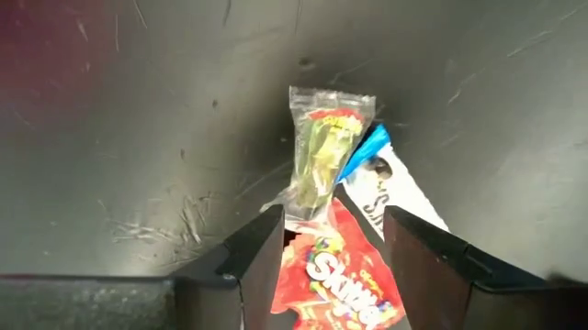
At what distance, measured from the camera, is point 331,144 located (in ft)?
0.38

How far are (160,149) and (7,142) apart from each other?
70 mm

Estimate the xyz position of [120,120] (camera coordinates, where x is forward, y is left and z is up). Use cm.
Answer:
(13.5, 8.1, 2.2)

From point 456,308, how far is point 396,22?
0.11m

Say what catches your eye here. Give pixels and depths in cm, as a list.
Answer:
- red candy (333, 280): 14.3 cm

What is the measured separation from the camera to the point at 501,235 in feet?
0.51

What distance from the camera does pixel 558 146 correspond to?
143mm

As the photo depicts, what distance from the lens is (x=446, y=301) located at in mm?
64

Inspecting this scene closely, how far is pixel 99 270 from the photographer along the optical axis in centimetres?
15.7

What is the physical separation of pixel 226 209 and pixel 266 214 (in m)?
0.06

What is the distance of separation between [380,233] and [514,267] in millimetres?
83

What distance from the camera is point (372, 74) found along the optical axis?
132 millimetres

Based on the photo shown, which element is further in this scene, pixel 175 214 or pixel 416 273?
pixel 175 214

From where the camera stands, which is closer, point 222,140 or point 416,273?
point 416,273

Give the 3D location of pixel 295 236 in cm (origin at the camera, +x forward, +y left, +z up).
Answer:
(14.3, 0.1, -3.3)

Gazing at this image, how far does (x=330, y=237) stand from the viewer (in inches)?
5.45

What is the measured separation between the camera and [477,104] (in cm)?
13.6

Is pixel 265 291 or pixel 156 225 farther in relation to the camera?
pixel 156 225
